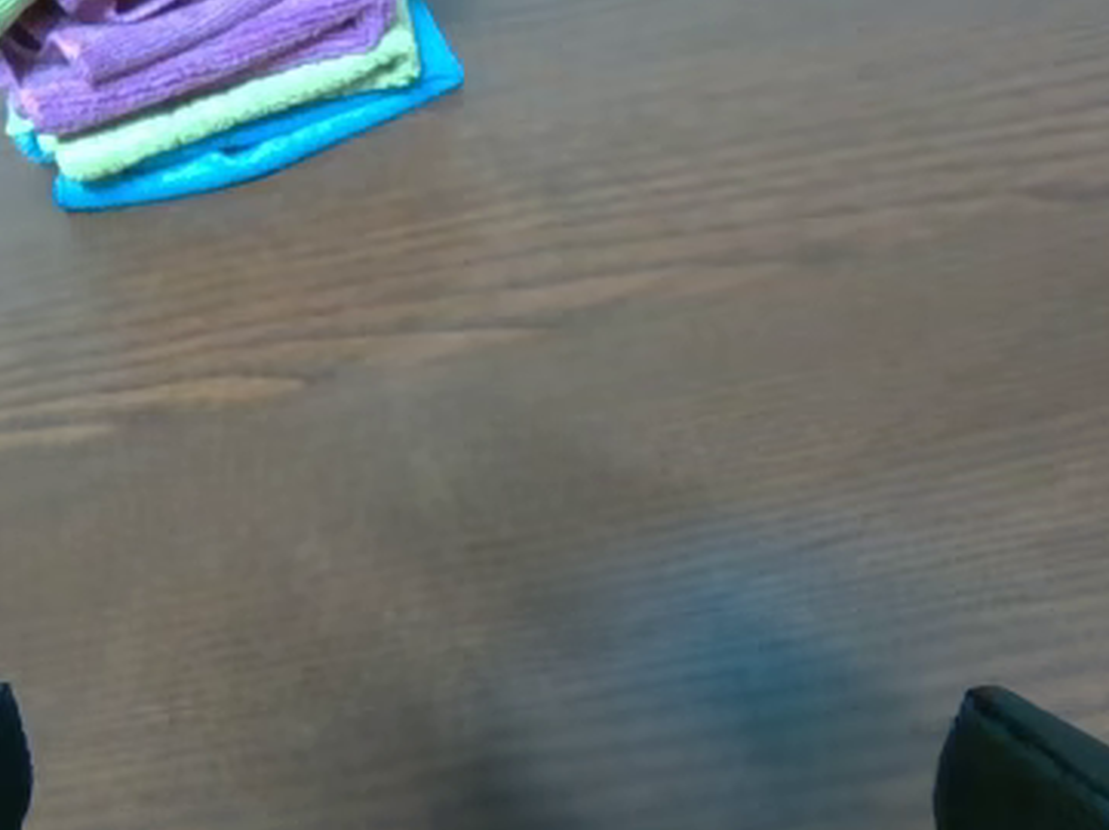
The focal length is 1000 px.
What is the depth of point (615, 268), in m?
0.328
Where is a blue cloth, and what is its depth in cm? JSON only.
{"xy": [284, 136], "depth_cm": 40.1}
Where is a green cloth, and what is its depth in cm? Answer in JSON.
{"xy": [99, 152], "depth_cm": 38.1}
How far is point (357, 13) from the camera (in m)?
0.380
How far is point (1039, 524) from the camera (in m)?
0.240
